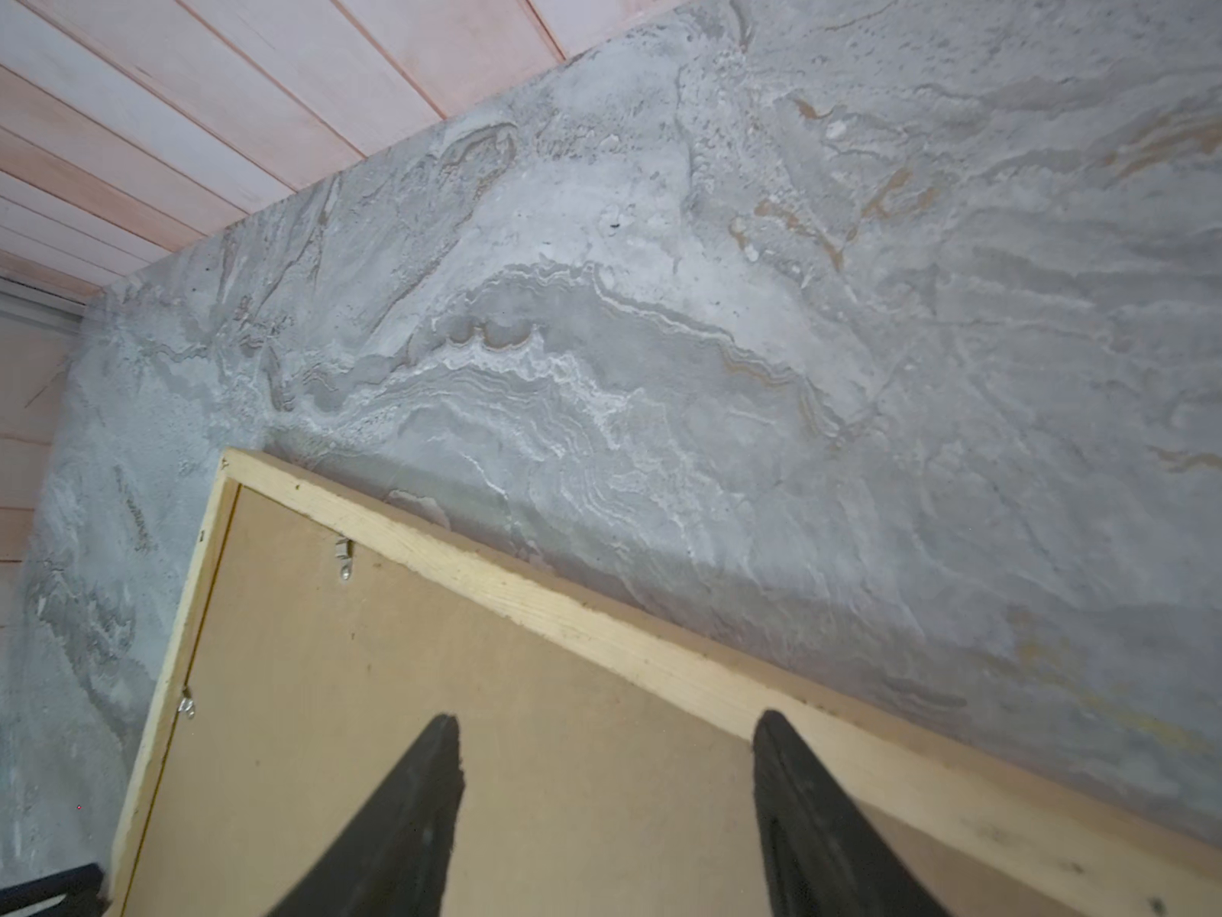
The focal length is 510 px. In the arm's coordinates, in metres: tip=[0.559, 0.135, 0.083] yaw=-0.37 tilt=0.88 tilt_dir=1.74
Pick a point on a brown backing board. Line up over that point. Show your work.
Brown backing board: at (291, 711)
Spot straight below the gripper: (690, 700)
Error right in the picture ≈ -0.195 m
Error up in the picture ≈ -0.023 m
Picture right, in the arm's axes = (cos(yaw), sin(yaw)) = (cos(-0.37), sin(-0.37)) = (0.932, -0.362)
Picture up, in the arm's axes = (-sin(yaw), cos(yaw)) = (0.362, 0.932)
Move = error right × picture right + error up × picture up = -0.195 × (0.932, -0.362) + (-0.023) × (0.362, 0.932) = (-0.190, 0.049) m
Target = tip + move = (0.559, 0.135) + (-0.190, 0.049) = (0.369, 0.184) m
Distance to move = √((-0.190)² + 0.049²) = 0.196 m
Lined up to begin with (within 0.02 m)? 0.196 ≥ 0.02, so no
